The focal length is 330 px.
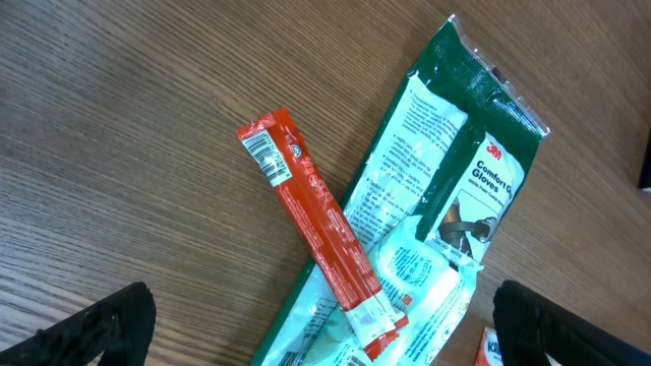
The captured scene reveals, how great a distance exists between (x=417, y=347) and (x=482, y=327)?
10.9 cm

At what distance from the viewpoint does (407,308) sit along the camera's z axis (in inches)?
7.97

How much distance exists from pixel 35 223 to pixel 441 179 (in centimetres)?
23.6

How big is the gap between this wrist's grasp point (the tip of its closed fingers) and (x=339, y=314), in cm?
11.4

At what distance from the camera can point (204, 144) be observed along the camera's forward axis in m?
0.184

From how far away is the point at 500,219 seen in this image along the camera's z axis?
0.252 m

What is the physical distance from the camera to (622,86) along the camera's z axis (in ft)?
1.034

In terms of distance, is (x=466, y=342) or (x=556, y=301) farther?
(x=556, y=301)

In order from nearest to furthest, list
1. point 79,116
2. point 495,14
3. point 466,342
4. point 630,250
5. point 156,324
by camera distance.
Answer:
point 156,324 < point 79,116 < point 495,14 < point 466,342 < point 630,250

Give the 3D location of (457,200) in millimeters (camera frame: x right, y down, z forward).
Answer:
(93, 12, 235)

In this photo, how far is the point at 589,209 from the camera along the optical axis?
1.043ft

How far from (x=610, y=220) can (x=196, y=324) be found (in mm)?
395

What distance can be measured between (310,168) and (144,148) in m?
0.089

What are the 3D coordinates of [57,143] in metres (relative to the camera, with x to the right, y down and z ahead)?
(-0.132, -0.020, 0.160)

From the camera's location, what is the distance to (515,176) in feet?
0.829

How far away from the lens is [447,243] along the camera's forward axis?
0.234 meters

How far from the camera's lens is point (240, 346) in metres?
0.206

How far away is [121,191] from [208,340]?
0.101m

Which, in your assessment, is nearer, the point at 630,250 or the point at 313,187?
the point at 313,187

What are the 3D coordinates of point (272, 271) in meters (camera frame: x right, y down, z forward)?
(-0.034, 0.055, 0.207)

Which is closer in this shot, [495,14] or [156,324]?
[156,324]

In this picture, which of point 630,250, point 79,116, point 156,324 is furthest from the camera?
point 630,250

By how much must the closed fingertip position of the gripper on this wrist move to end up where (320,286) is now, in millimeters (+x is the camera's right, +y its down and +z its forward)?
(-2, 28, 105)

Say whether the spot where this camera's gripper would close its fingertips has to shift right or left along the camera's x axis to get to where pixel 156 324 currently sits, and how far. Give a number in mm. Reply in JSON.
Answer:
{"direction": "left", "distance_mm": 45}

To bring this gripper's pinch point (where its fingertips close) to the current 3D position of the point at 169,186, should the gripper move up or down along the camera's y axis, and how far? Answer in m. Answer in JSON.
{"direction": "up", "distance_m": 0.032}

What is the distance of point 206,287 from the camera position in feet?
0.637

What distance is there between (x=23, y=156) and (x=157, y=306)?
12.8cm
